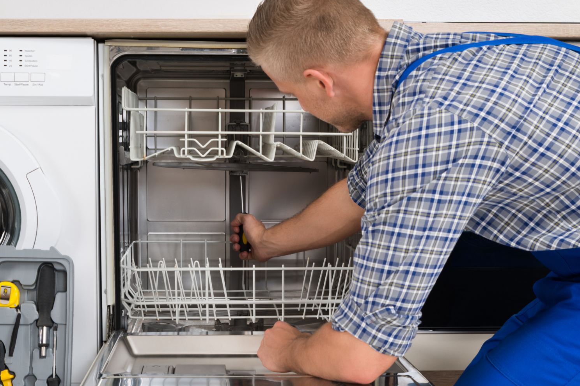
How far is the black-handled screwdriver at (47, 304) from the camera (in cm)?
150.2
